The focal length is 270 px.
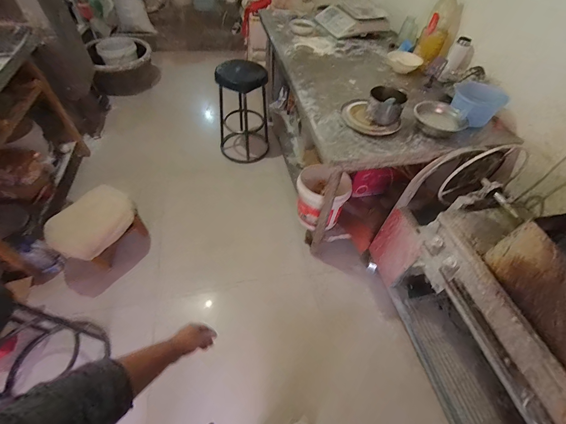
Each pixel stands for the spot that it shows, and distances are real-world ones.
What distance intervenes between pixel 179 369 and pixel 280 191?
3.883ft

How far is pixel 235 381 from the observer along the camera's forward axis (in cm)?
120.1

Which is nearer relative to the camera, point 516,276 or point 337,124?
point 516,276

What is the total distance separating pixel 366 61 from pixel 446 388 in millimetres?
1601

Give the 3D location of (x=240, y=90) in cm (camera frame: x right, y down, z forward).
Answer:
(-28.2, -81.6, 180.8)

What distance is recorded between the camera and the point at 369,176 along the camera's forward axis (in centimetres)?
153.3

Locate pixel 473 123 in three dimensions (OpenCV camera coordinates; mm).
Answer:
(767, -356, 1081)

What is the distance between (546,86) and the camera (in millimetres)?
1036

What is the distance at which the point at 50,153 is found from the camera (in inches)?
63.71

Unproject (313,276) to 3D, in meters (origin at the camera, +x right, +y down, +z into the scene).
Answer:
(0.175, 0.362, 1.518)

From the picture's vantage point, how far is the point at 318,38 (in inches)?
62.66

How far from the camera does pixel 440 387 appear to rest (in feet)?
3.940

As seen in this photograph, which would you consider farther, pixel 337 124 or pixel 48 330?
pixel 48 330

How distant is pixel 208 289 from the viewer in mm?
1417

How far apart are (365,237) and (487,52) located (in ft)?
3.340

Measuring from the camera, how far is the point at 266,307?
1387 mm

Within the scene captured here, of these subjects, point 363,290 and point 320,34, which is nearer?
point 363,290

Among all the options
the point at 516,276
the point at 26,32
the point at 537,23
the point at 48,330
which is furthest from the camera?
the point at 26,32

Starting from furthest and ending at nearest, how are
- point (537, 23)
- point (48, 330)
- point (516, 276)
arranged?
point (48, 330)
point (537, 23)
point (516, 276)

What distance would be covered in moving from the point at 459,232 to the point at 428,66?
0.988 m

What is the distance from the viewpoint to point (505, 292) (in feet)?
2.595

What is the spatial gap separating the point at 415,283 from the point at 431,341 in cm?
29.7

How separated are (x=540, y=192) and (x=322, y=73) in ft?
3.403
